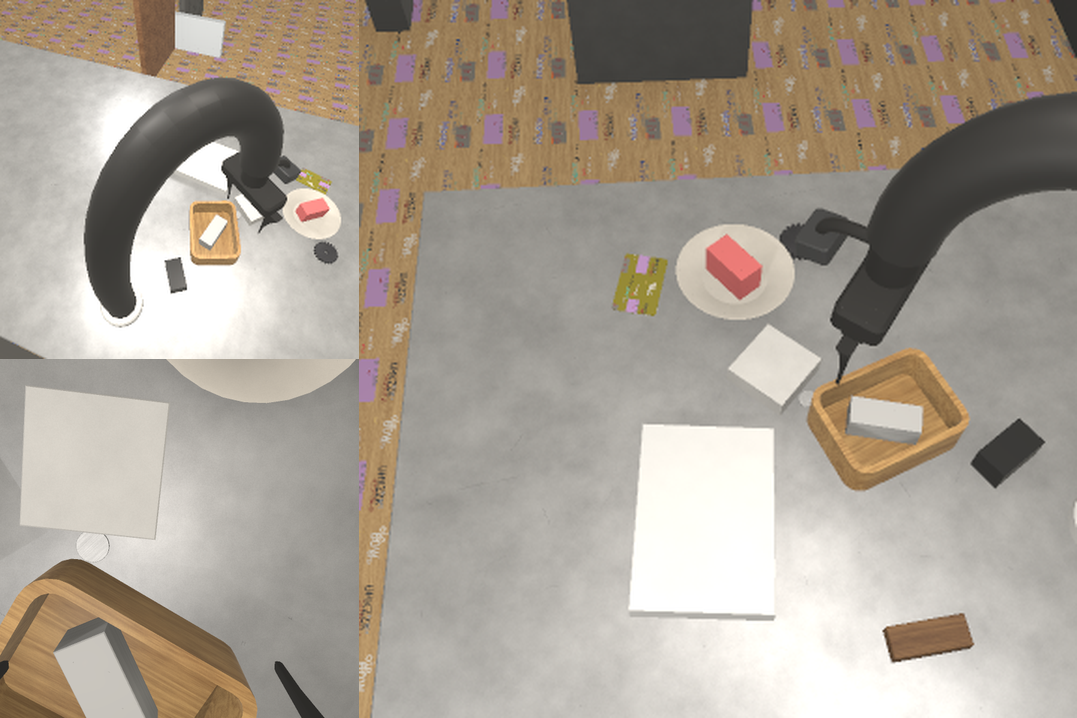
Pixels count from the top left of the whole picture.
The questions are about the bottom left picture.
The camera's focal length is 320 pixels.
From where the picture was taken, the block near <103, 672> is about 184 millimeters away.
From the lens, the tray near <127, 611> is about 173 millimeters away.
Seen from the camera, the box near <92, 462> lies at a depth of 174 millimeters.
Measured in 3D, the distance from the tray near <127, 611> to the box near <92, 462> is 84 millimeters.
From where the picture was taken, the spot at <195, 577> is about 215 millimeters away.
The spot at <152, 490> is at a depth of 178 millimeters.
